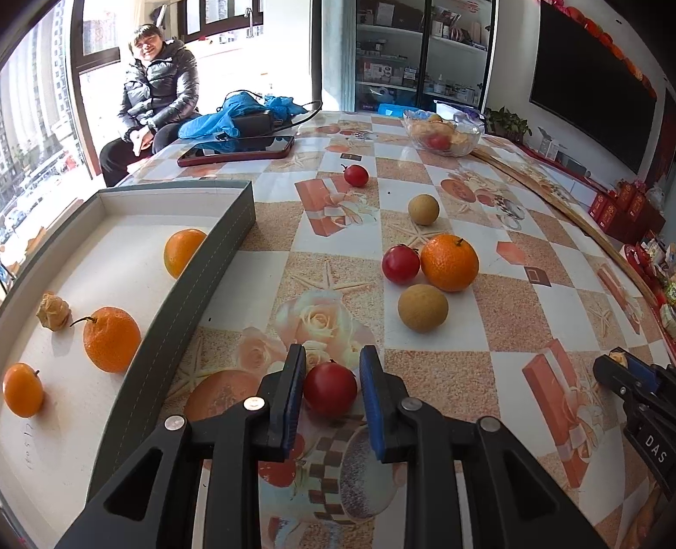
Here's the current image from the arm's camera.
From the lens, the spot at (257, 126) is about 35.5cm away.
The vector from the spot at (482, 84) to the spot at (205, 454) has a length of 211.5cm.
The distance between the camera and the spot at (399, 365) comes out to 12.6cm.
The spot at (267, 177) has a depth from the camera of 26.2cm.
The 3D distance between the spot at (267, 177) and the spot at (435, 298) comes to 21.5cm.
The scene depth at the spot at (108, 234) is 19.1cm.
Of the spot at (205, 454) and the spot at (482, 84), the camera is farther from the spot at (482, 84).
